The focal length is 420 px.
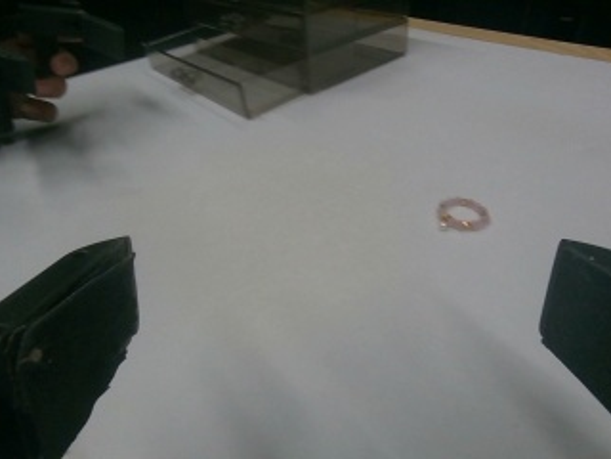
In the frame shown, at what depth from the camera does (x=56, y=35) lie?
0.32 metres

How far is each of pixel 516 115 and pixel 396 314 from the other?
0.22m

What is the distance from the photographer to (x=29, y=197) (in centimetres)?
29.4

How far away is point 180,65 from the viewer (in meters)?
0.42

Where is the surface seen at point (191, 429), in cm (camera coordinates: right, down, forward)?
(-4.3, 7.5, 15.4)

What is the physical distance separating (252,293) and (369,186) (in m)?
0.11

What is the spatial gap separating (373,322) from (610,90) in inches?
11.79

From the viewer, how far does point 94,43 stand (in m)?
0.33

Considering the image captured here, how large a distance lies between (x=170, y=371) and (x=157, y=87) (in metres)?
0.36

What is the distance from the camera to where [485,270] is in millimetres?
201

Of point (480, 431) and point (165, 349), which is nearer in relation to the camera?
point (480, 431)

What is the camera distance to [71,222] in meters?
0.27

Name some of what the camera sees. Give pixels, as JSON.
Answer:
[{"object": "ring", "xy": [466, 215]}]

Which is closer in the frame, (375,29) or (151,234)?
(151,234)

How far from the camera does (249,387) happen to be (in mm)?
165

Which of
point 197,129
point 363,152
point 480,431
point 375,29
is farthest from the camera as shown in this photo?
point 375,29

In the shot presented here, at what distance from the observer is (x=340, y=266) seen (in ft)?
0.70

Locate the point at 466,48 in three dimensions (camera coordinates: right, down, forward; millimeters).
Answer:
(168, -189, 436)
